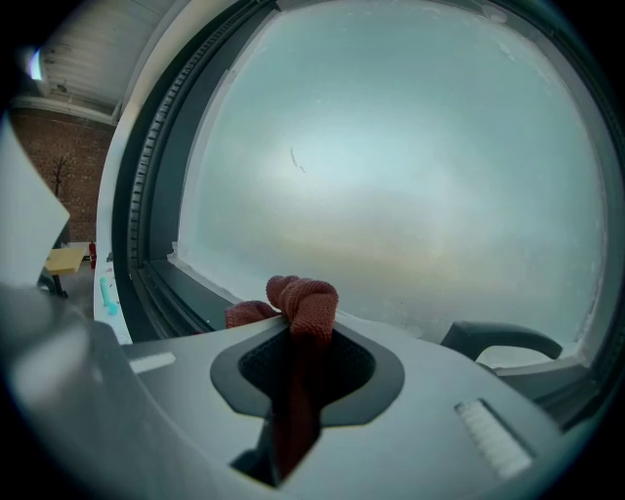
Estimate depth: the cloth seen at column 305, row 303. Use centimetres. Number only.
9.0
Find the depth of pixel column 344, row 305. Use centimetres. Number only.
11.5
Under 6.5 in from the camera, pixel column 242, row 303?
Yes
